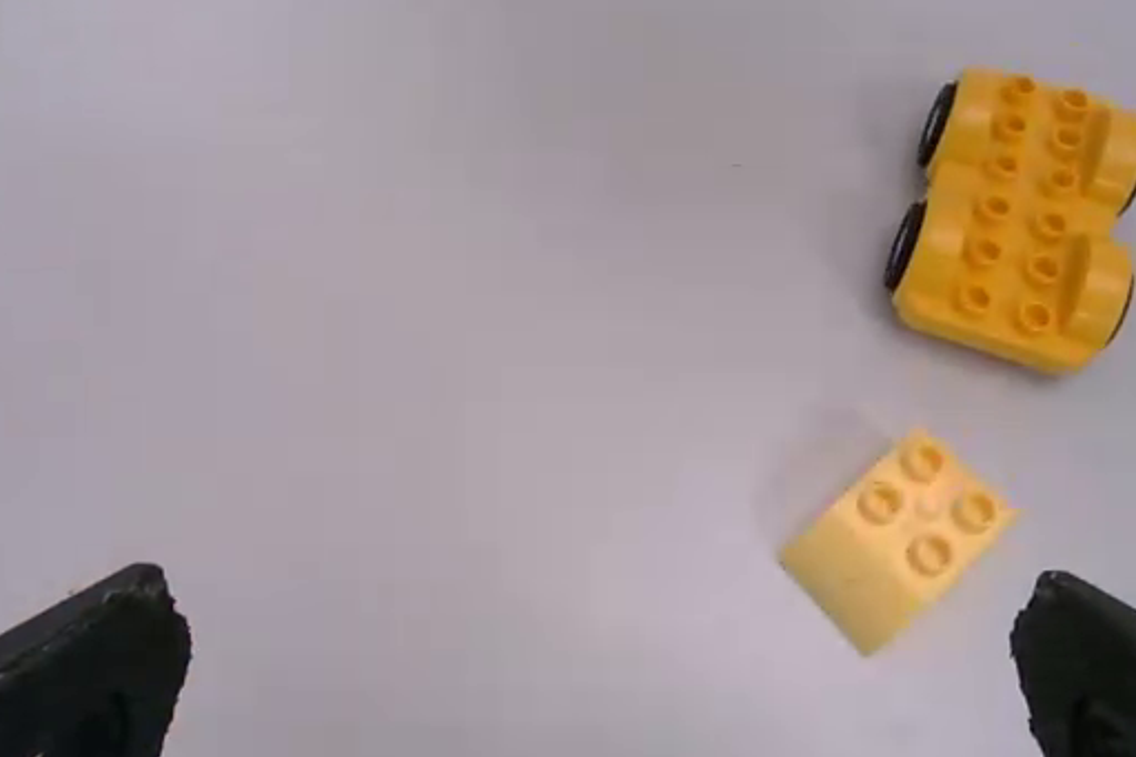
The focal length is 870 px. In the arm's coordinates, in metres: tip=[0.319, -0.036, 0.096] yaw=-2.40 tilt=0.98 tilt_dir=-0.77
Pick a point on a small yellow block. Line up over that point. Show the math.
Small yellow block: pixel (919, 518)
Where the gripper would land: (646, 720)
Error right in the image: about 0.070 m
Error up in the image: about 0.043 m
Image right, in the arm's axes = (cos(yaw), sin(yaw)) = (cos(-2.40), sin(-2.40)) = (-0.737, -0.675)
Image up, in the arm's axes = (-sin(yaw), cos(yaw)) = (0.675, -0.737)
Move = error right * image right + error up * image up = 0.070 * (-0.737, -0.675) + 0.043 * (0.675, -0.737) = (-0.023, -0.079) m
Goal = tip + move = (0.319, -0.036) + (-0.023, -0.079) = (0.296, -0.115) m
Distance to move = sqrt((-0.023)^2 + (-0.079)^2) = 0.082 m
Lined up before the move (within 0.02 m)? 0.082 >= 0.02, so no
